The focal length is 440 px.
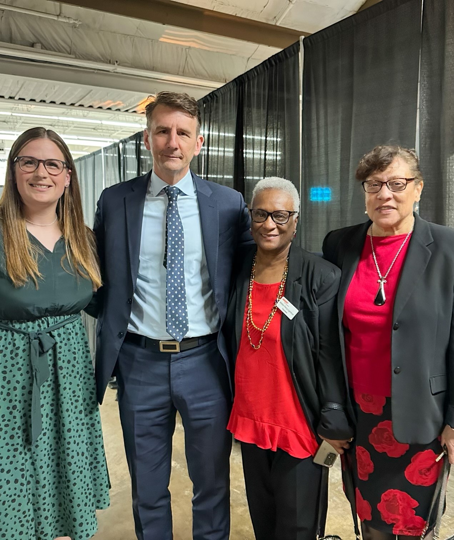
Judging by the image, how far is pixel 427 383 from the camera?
1.43 m

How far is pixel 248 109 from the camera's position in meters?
3.38

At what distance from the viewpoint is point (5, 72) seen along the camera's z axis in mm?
3865

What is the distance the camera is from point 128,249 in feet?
5.77

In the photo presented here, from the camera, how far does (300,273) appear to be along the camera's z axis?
5.29 ft

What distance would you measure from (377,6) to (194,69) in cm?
267

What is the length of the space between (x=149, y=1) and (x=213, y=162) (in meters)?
1.43

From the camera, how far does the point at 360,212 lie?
251 cm

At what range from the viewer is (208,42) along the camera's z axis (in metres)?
4.20

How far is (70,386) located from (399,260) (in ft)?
4.28

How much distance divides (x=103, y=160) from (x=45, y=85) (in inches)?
92.8

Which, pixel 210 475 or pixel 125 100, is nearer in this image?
pixel 210 475

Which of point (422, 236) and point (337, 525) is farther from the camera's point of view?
point (337, 525)

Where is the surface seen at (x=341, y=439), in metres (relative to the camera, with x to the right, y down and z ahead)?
(0.40, 0.60, 1.54)

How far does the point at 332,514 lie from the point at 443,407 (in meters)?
1.33

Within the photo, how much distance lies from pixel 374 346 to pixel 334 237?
1.61ft

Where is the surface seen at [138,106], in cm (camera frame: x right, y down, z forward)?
(-98, -182, 485)

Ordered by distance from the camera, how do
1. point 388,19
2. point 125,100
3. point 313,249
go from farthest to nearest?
point 125,100 > point 313,249 > point 388,19

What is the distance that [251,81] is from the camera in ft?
10.8

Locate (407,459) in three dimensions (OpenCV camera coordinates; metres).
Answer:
(0.62, 0.65, 1.50)

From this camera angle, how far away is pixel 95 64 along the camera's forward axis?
3.97 metres

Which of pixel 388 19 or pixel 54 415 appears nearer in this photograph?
pixel 54 415

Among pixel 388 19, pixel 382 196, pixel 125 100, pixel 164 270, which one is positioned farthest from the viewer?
pixel 125 100
